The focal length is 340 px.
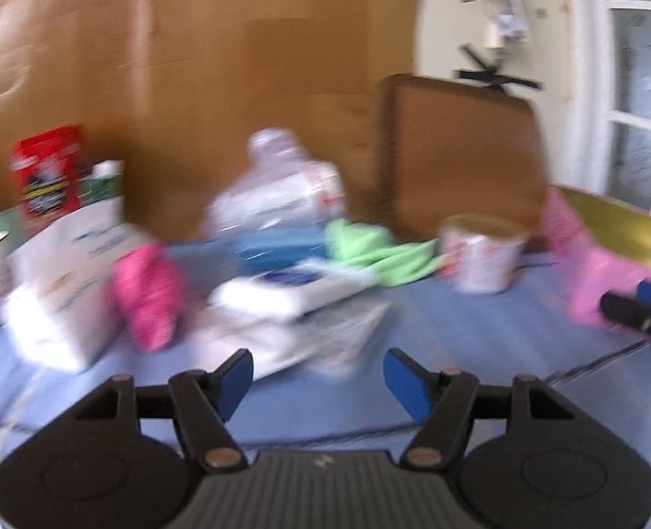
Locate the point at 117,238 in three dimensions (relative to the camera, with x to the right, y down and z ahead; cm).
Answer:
(-19.8, -2.7, 27.9)

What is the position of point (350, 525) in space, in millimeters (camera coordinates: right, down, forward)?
(4, 40, 41)

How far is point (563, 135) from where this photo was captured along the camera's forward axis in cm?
57.1

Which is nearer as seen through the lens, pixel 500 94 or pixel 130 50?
pixel 130 50

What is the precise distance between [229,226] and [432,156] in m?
0.314

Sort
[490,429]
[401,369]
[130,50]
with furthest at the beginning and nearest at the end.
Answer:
[130,50] > [490,429] > [401,369]

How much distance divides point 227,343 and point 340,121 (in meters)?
0.387

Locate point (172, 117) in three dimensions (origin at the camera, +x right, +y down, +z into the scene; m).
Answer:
(-0.218, -0.212, 0.420)

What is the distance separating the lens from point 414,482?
0.050 metres

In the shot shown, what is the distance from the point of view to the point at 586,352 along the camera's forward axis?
0.679ft

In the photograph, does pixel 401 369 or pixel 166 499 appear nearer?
pixel 166 499

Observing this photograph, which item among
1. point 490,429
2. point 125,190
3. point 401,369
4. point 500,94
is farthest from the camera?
point 500,94

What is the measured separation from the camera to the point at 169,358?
217 millimetres

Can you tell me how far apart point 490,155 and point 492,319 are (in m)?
0.361

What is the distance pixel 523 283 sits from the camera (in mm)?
307

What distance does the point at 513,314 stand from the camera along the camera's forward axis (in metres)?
0.260

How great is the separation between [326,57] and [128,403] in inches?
19.41

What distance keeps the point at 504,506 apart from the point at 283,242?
1.028ft

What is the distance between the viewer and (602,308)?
0.721 feet

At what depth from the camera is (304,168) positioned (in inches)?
16.56

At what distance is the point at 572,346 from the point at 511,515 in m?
0.246

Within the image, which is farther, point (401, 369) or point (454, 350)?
point (454, 350)

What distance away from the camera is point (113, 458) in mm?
50
